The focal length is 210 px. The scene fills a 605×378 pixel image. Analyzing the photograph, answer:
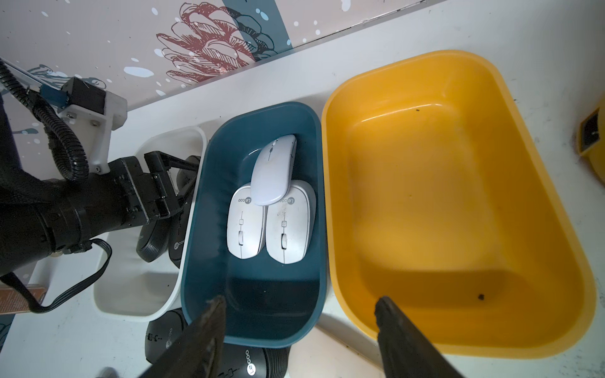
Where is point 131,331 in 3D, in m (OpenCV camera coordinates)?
(-0.255, 0.204, 0.319)

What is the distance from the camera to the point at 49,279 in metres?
0.433

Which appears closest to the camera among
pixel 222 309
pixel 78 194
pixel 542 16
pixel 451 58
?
pixel 222 309

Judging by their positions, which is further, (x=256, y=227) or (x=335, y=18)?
(x=335, y=18)

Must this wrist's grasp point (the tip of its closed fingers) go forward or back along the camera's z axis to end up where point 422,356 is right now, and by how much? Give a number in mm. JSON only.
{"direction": "back", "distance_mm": 32}

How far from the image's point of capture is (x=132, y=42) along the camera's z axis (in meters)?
0.439

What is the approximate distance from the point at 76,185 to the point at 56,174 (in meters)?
0.025

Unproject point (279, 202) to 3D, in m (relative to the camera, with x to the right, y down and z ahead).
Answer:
(-0.027, 0.018, 0.264)

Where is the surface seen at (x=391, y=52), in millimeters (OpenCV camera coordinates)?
(136, -188, 319)

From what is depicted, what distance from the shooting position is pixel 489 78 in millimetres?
194

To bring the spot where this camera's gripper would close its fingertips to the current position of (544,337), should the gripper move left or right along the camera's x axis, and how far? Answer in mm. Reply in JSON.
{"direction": "right", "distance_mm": 152}

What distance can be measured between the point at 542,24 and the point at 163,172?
0.470 metres

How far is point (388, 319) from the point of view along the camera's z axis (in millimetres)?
81

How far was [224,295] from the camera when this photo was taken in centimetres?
26.8

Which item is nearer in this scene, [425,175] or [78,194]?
[78,194]

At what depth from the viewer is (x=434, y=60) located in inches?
8.68

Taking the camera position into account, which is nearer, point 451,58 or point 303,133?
point 451,58

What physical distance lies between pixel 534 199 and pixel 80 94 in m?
0.408

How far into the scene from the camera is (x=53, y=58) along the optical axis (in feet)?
1.550

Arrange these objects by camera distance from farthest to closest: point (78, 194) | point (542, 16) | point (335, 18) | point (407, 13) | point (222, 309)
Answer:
point (335, 18)
point (407, 13)
point (542, 16)
point (78, 194)
point (222, 309)

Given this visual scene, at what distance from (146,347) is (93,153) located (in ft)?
0.786

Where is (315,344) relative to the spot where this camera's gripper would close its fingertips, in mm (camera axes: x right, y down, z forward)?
(14, 95, 115)

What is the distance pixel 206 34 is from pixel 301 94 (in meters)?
0.243

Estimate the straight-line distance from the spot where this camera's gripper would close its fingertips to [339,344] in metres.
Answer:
0.146

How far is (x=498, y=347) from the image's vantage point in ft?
0.441

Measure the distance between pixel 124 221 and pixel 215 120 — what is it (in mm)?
245

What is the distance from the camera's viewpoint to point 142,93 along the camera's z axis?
1.820 ft
